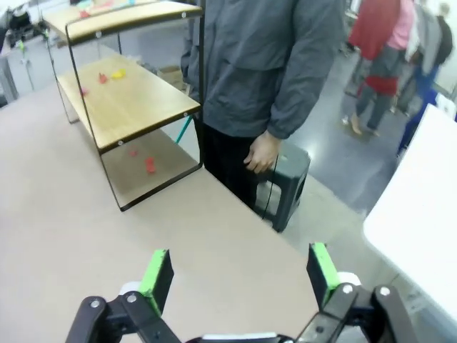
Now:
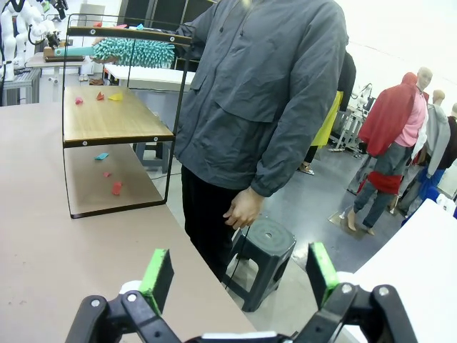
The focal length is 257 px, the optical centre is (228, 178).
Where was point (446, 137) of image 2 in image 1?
[436, 35]
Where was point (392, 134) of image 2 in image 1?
[383, 38]
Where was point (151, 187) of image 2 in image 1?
[182, 153]
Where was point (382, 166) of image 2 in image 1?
[378, 69]
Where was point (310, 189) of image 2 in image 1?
hidden
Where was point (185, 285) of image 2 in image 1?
[250, 243]
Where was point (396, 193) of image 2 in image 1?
[395, 93]
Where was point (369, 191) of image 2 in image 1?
[369, 94]
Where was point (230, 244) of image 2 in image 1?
[255, 178]
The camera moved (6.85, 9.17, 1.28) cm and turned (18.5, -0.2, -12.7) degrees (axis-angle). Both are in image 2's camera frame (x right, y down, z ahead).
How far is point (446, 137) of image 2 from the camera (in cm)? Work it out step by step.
Same point in image 1: (436, 35)
Lens distortion: too large to triangulate
Depth by eye ≈ 217.0 cm
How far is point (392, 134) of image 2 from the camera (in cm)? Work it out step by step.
Same point in image 1: (383, 38)
Lens distortion: too large to triangulate
Depth by eye ≈ 184.9 cm
